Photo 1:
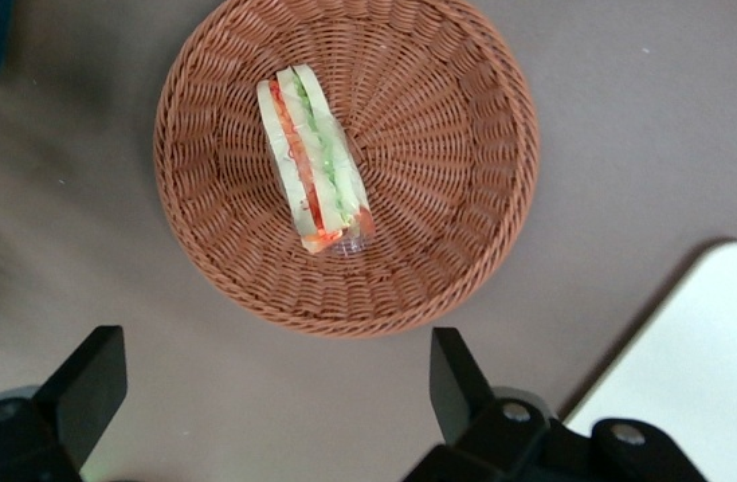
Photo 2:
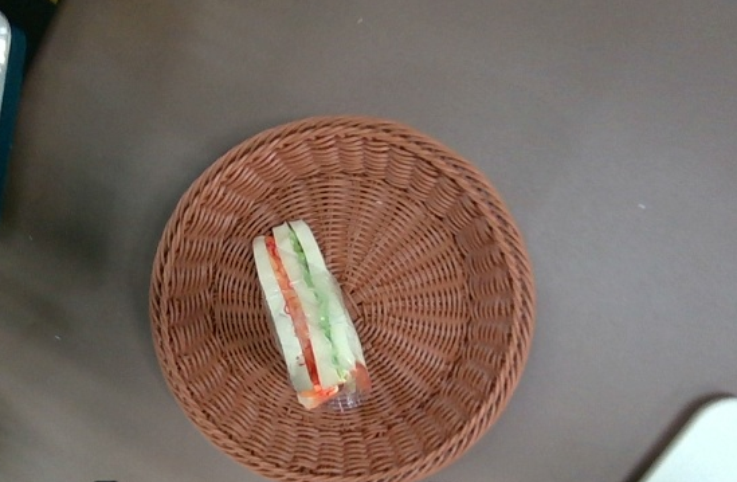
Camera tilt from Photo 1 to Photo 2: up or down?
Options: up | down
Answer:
up
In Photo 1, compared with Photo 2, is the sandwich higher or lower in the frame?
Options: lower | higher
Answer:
higher
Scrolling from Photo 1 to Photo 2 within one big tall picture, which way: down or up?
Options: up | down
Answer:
up
